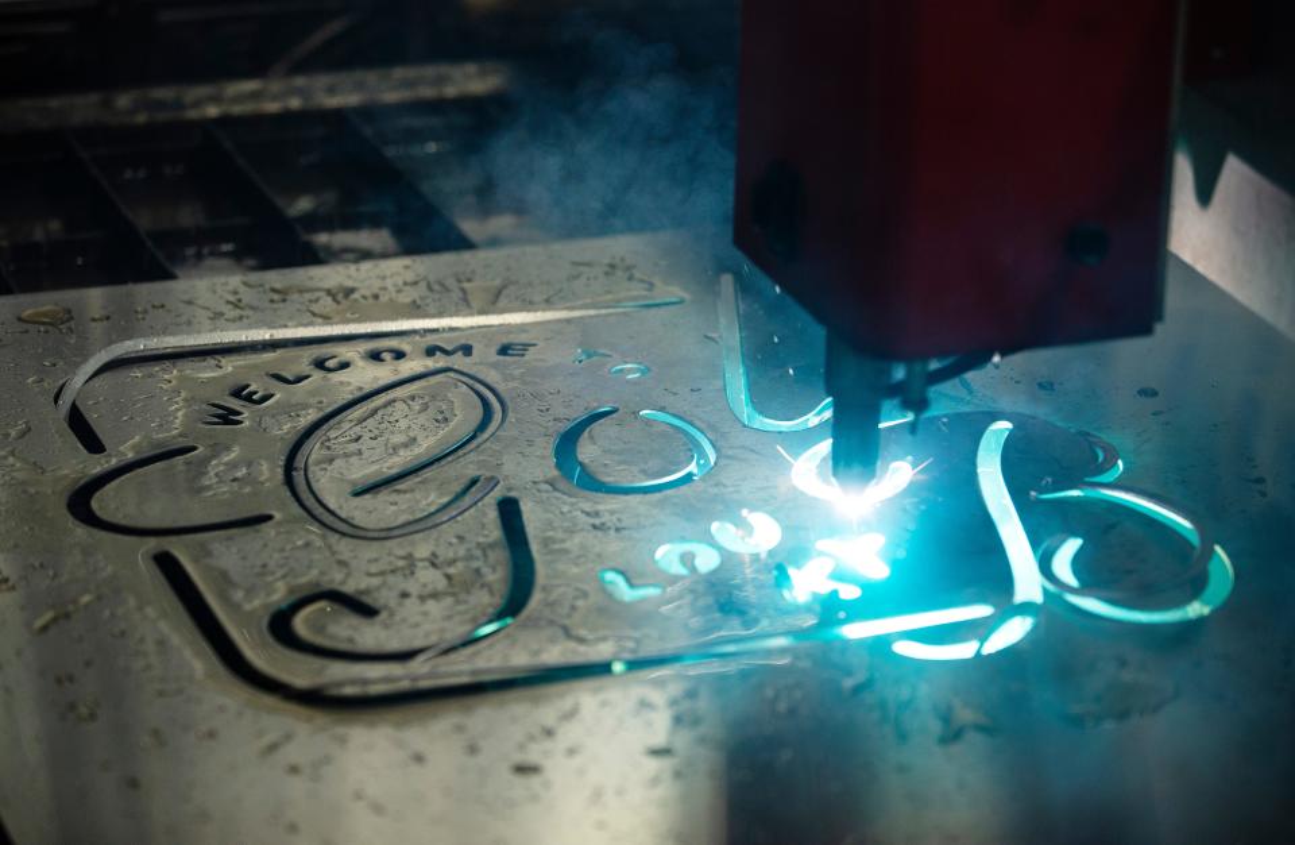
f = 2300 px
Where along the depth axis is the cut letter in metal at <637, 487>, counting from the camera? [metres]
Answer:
About 0.972m.
